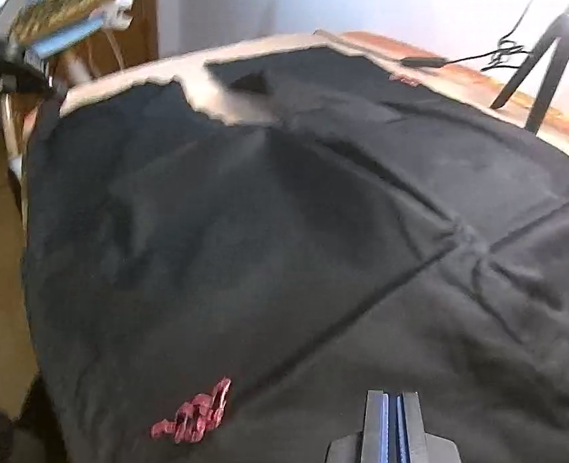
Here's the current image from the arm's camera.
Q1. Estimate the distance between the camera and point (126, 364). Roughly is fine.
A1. 18 cm.

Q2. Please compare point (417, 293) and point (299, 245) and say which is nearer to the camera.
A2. Point (417, 293).

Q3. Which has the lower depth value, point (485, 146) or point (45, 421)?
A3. Point (485, 146).

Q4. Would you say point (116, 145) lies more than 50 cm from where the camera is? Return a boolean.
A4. False

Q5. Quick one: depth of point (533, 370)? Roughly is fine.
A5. 16 cm.

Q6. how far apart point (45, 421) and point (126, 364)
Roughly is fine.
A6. 39 cm.

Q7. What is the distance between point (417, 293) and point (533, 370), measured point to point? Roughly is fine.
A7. 7 cm.

